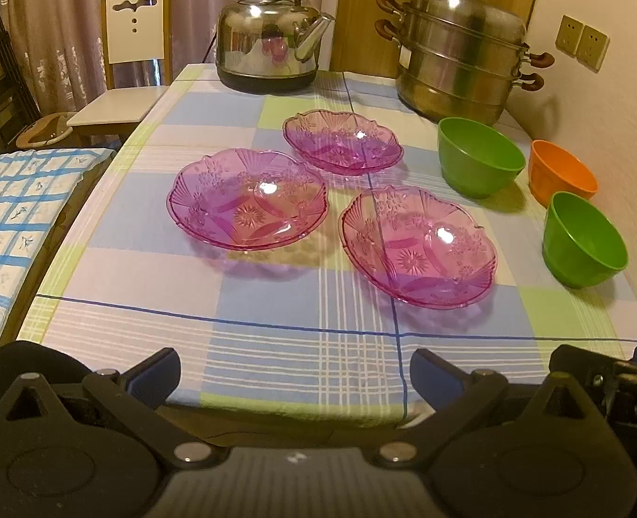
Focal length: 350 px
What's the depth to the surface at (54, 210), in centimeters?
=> Somewhere near 74.9 cm.
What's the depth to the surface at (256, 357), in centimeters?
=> Around 30.0 cm.
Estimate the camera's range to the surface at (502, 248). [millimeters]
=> I'd say 439 mm.
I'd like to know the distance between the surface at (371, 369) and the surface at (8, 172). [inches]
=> About 53.1 in, straight-line.
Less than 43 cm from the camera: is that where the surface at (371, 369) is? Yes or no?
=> Yes
